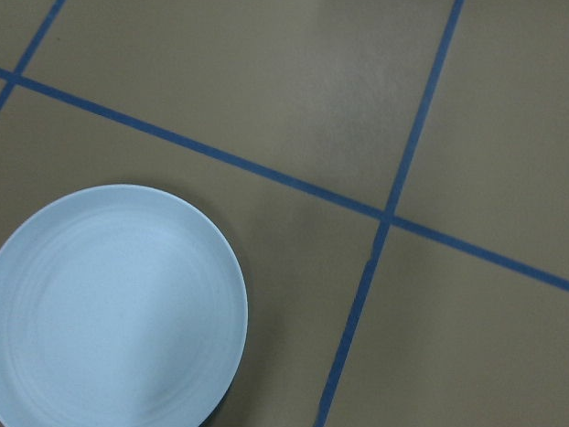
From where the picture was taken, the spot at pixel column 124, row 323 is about 38.2 centimeters away.
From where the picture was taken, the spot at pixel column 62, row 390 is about 36.6 centimeters away.
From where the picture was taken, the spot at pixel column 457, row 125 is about 43.2 centimeters away.
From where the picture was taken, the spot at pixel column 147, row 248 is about 39.5 centimeters away.
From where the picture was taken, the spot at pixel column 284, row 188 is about 41.5 centimeters away.
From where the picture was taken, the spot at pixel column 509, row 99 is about 44.0 centimeters away.
